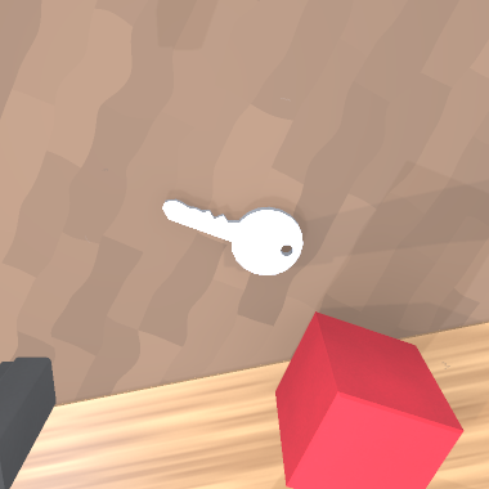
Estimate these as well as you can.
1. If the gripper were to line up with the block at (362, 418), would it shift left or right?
right
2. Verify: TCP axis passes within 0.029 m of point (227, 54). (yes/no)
no
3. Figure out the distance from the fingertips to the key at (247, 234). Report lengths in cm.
6.0 cm
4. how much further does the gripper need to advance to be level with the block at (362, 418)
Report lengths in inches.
0.7 in
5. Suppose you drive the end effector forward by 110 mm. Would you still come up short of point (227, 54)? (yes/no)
no
